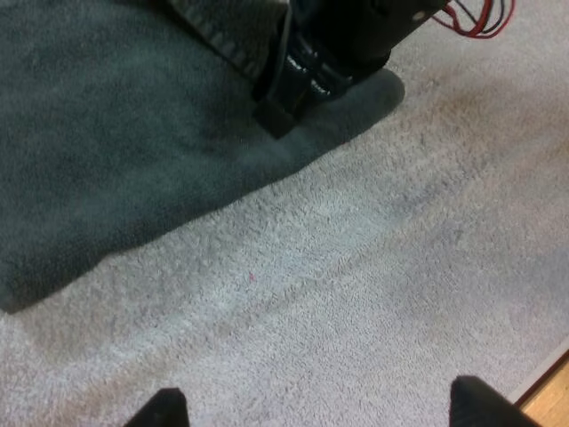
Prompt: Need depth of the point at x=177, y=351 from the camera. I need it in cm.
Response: 28.8 cm.

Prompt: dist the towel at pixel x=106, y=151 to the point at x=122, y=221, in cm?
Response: 4.3 cm.

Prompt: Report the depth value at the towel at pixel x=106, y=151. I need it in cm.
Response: 31.1 cm.

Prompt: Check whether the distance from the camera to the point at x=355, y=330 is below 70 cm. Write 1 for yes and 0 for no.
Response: 1

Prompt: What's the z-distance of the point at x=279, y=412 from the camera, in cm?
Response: 30.1 cm.

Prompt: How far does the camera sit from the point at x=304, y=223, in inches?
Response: 13.4 in.

